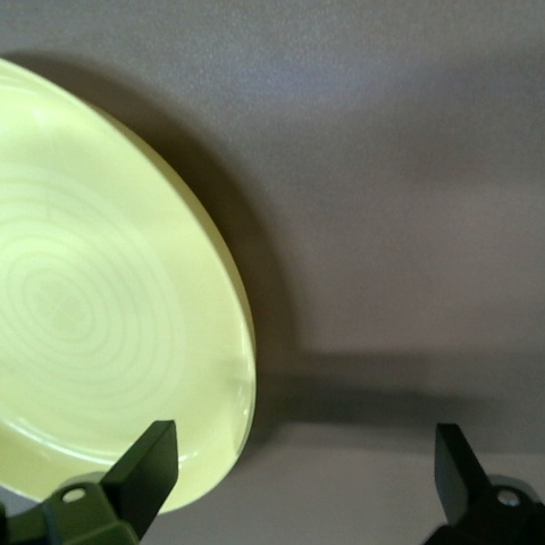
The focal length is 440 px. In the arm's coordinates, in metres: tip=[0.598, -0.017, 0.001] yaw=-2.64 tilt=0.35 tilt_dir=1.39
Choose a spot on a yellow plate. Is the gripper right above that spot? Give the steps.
Yellow plate: at (114, 320)
Going straight down, the gripper lands at: (314, 425)
Offset right in the picture ≈ -0.076 m
Offset up in the picture ≈ 0.040 m
Picture right, in the arm's axes = (cos(yaw), sin(yaw)) = (cos(-2.64), sin(-2.64)) = (-0.877, -0.481)
Picture up, in the arm's axes = (-sin(yaw), cos(yaw)) = (0.481, -0.877)
Move = offset right · picture right + offset up · picture up = -0.076 · (-0.877, -0.481) + 0.040 · (0.481, -0.877) = (0.086, 0.001) m
Goal = tip + move = (0.598, -0.017) + (0.086, 0.001) = (0.684, -0.016) m
Distance to move = √(0.086² + 0.001²) = 0.086 m
Lined up (within 0.02 m)? 0.086 ≥ 0.02, so no
